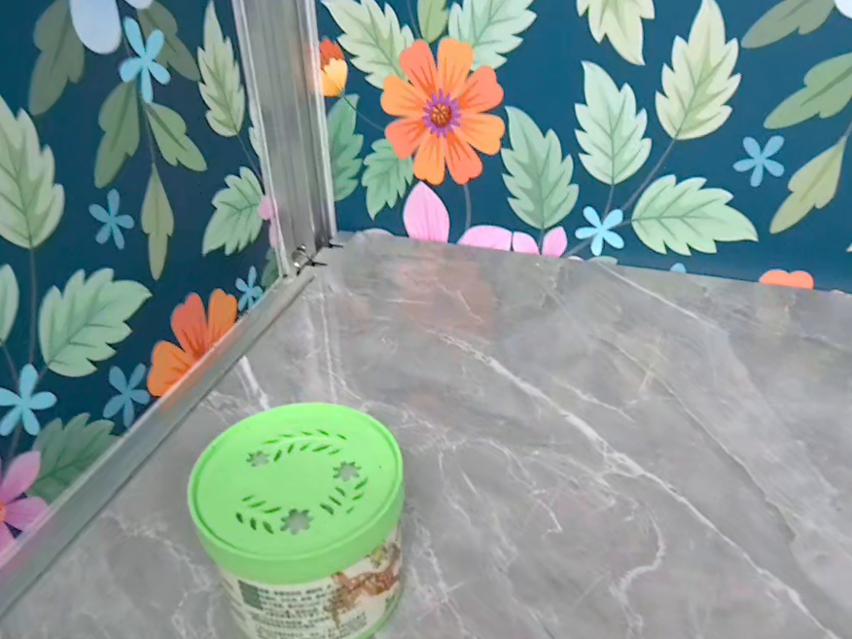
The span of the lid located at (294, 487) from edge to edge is 6.7 cm.
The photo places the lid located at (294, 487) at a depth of 21.4 cm.
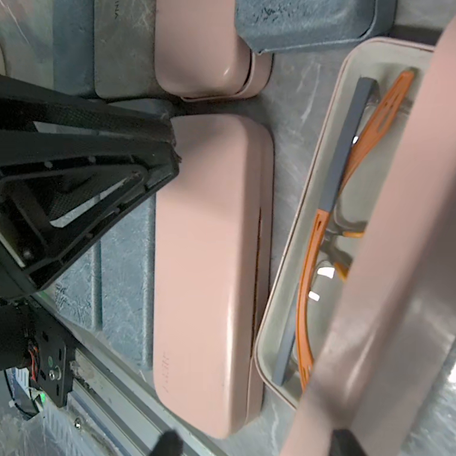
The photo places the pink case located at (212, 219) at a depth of 21.0 cm.
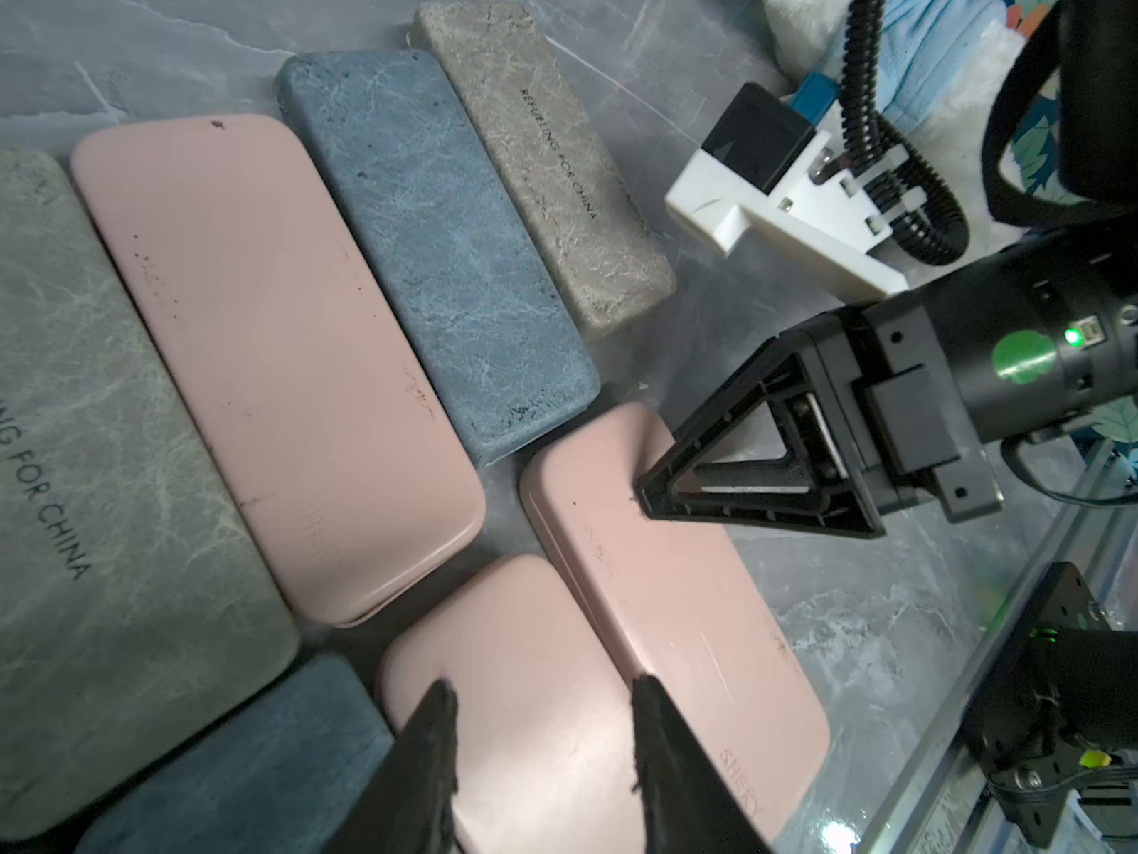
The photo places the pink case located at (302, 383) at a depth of 15.1 cm.
